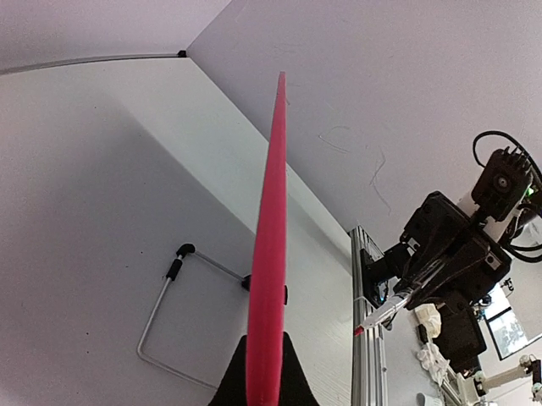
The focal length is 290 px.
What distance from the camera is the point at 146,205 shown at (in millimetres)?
333

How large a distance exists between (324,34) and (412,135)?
1.192 feet

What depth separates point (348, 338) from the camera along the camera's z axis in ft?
1.643

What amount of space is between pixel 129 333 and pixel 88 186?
0.541ft

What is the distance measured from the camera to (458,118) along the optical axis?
0.657 m

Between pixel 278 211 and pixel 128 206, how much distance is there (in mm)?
289

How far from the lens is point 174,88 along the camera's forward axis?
1.837 feet

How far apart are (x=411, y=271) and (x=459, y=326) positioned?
1.867 meters

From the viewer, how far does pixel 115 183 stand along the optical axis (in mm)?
316

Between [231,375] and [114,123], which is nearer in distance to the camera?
[231,375]

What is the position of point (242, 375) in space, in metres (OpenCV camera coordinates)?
(-0.006, 0.049, 0.070)

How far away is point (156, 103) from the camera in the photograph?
476 mm

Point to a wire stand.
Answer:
(154, 311)

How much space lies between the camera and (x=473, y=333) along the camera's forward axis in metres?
1.321

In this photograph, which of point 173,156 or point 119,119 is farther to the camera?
point 173,156

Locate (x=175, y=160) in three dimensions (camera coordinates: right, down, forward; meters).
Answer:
(-0.134, -0.060, 0.429)

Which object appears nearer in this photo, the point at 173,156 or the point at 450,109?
the point at 173,156

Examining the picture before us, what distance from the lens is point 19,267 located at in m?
0.178
